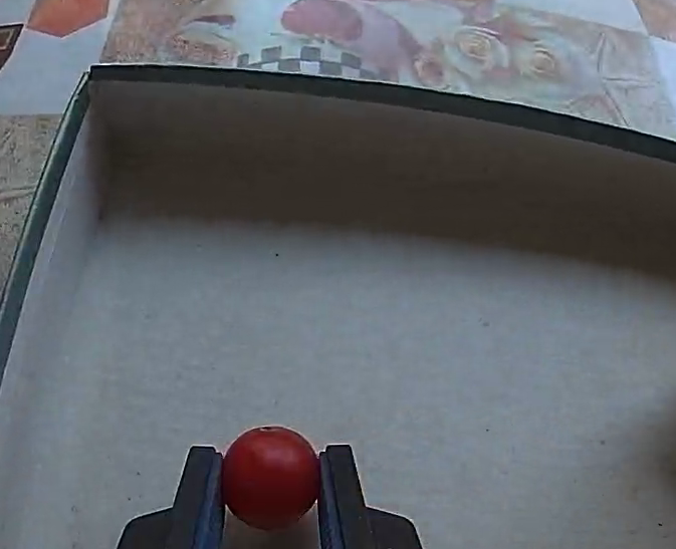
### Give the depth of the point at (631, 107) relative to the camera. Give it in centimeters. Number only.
19.3

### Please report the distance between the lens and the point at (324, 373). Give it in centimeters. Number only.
14.3

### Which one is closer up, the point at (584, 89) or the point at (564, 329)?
point at (564, 329)

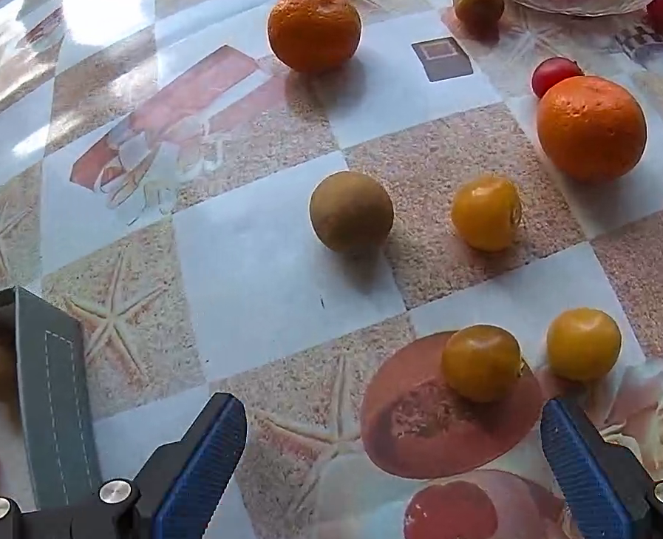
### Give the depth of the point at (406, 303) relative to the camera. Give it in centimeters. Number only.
13.5

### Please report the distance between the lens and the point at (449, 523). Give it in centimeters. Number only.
11.0

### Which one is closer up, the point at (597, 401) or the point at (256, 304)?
point at (597, 401)

